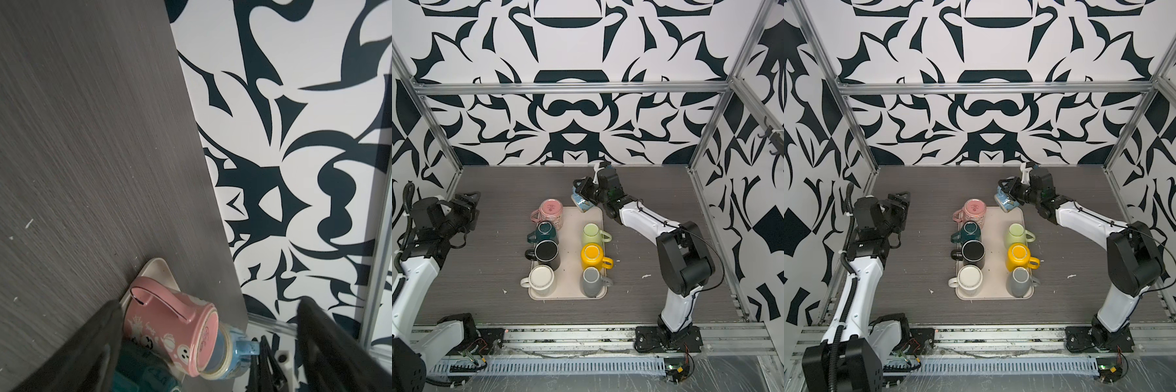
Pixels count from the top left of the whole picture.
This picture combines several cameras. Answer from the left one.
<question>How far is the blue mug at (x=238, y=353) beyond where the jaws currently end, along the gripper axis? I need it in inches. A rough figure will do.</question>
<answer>6in</answer>
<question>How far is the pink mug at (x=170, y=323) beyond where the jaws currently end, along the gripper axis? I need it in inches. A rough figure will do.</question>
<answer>5in</answer>
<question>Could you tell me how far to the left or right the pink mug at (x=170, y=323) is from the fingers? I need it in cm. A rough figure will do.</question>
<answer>5cm left</answer>
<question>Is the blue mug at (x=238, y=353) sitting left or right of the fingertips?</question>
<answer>Right</answer>
